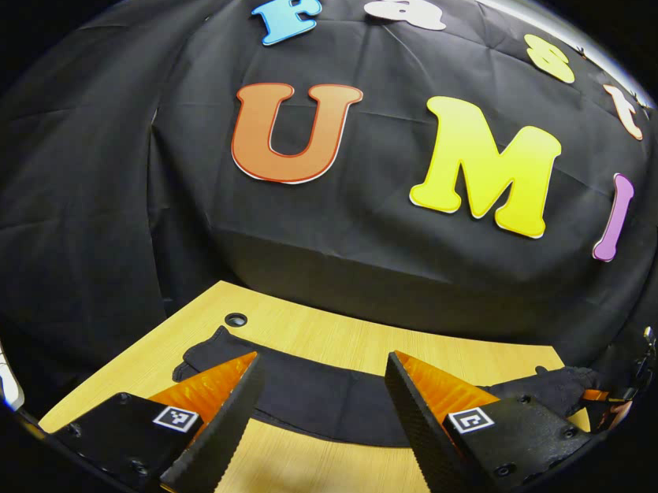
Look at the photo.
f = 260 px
- what depth is the surface at (439,395) at
Tell me briefly.
- The depth of the surface at (439,395) is 83 mm.
- Depth estimate for the table at (334,339), please. Tell me briefly.
- The table at (334,339) appears at a camera distance of 512 mm.
- Could you estimate how far the surface at (306,151) is from the camera? Tell me briefly.
- The surface at (306,151) is at a depth of 523 mm.
- Tell me how far into the scene the surface at (477,363) sits, measured from the camera. Tell me briefly.
- The surface at (477,363) is at a depth of 469 mm.
